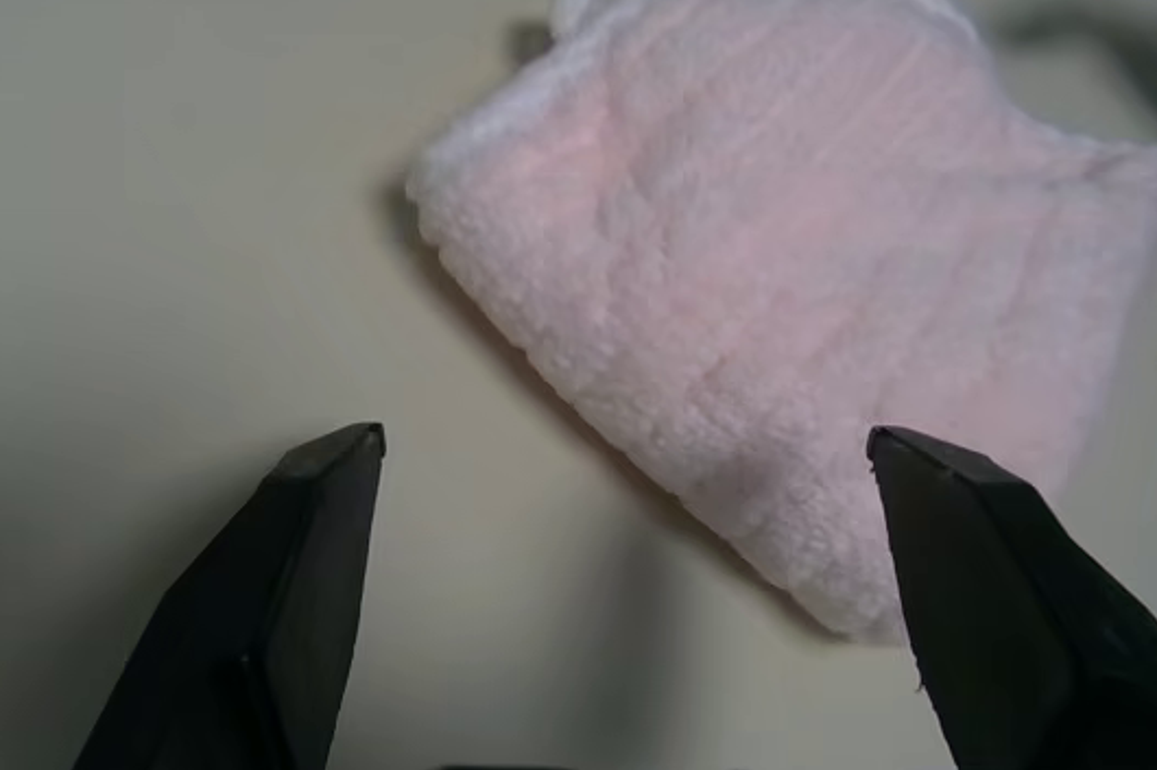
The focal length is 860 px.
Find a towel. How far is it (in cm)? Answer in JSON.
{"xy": [806, 302], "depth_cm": 17.1}
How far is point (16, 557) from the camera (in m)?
0.127
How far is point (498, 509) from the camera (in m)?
0.161
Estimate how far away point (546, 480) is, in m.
0.167
